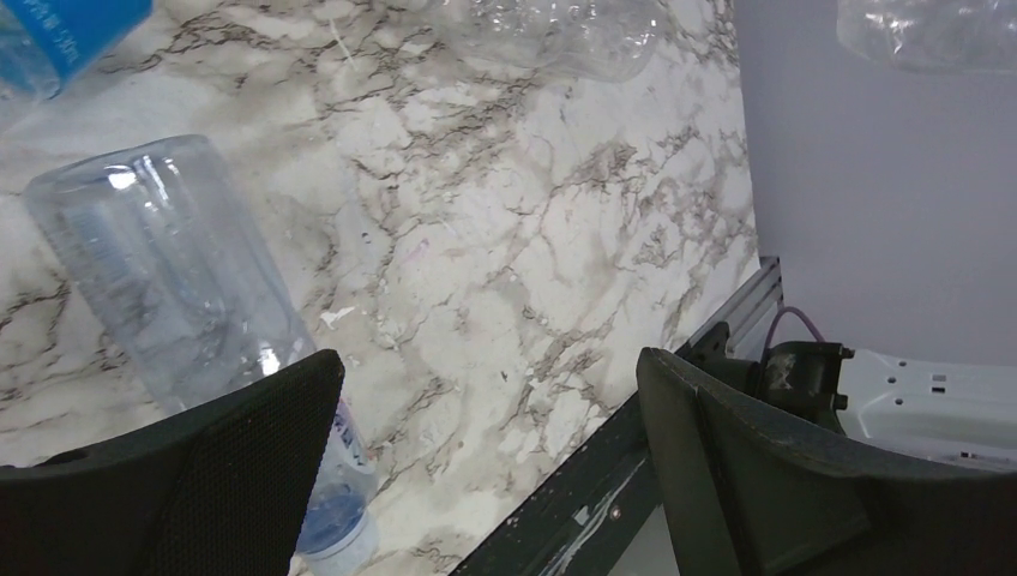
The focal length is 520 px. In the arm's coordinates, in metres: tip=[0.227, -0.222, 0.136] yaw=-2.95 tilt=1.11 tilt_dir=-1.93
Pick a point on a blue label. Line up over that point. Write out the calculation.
Blue label: pixel (76, 29)
Going straight down, the gripper lands at: (288, 333)
Offset right in the image ≈ -0.082 m
Offset up in the image ≈ 0.092 m
Image right, in the arm's axes = (cos(yaw), sin(yaw)) = (cos(-2.95), sin(-2.95)) = (-0.982, -0.190)
Image up, in the arm's axes = (-sin(yaw), cos(yaw)) = (0.190, -0.982)
Move = offset right × image right + offset up × image up = -0.082 × (-0.982, -0.190) + 0.092 × (0.190, -0.982) = (0.098, -0.075) m
New position = tip + move = (0.227, -0.222) + (0.098, -0.075) = (0.325, -0.297) m
Distance to move = √(0.098² + (-0.075)²) = 0.123 m
Lined up already (within 0.02 m)? 0.123 ≥ 0.02, so no
